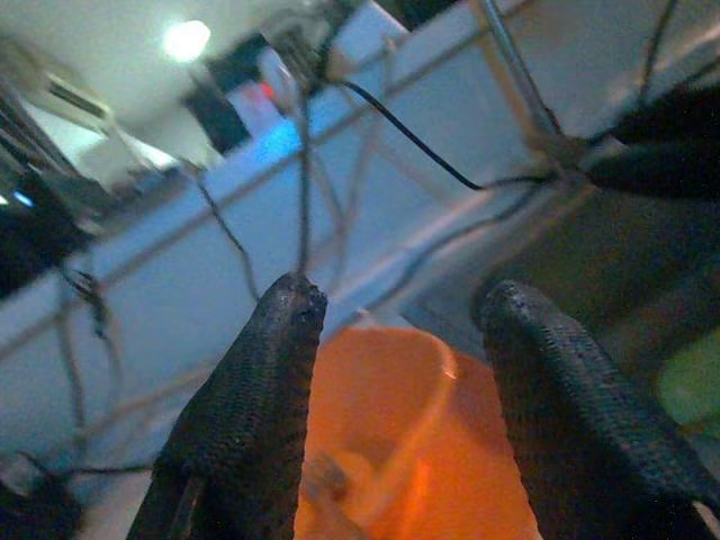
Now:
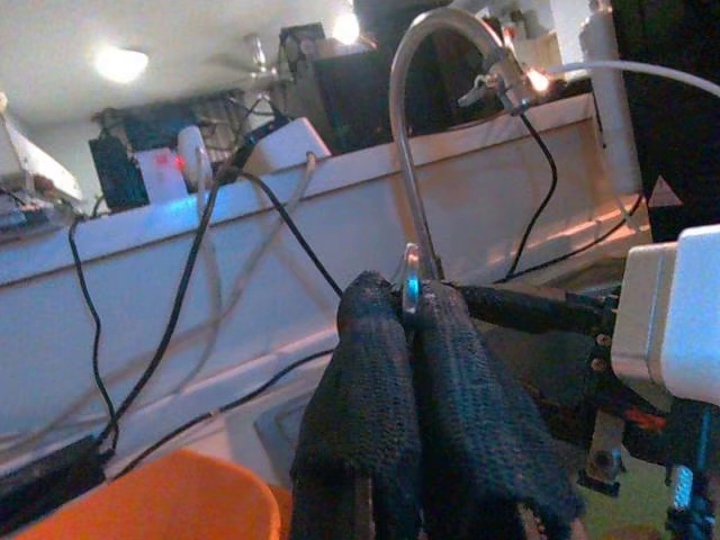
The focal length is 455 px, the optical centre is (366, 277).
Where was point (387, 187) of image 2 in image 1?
[476, 48]
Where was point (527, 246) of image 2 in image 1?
[655, 70]
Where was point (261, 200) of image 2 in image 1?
[352, 103]
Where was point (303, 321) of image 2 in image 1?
[422, 211]
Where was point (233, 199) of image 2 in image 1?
[326, 109]
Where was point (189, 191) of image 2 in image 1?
[283, 115]
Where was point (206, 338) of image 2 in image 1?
[337, 247]
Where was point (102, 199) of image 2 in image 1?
[214, 146]
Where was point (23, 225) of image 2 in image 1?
[163, 183]
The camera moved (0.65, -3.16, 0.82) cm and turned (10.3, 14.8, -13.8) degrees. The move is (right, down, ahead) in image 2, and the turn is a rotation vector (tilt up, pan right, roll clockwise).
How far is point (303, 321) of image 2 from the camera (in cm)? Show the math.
In image 1: (422, 211)
Lens distortion: small
With the camera's turn undone = (422, 211) rotated by (-10.3, -14.8, 13.8) degrees = (309, 294)
Parallax in y = 294 - 321 = -27 px
Pixels from centre = 294 - 277 = 17 px
Depth = (focal length · move down - pixels from centre · move ahead) / parallax = (455 · (-3.16) - 17 · 0.82) / (-27) = (-1437.8 - 13.94) / (-27) = -1451.74 / (-27) = 53.8 cm
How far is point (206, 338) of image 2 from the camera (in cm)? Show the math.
In image 1: (337, 247)
Lens distortion: small
With the camera's turn undone = (337, 247) rotated by (-10.3, -14.8, 13.8) degrees = (213, 308)
Parallax in y = 308 - 338 = -30 px
Pixels from centre = 308 - 277 = 31 px
Depth = (focal length · move down - pixels from centre · move ahead) / parallax = (455 · (-3.16) - 31 · 0.82) / (-30) = (-1437.8 - 25.42) / (-30) = -1463.22 / (-30) = 48.8 cm
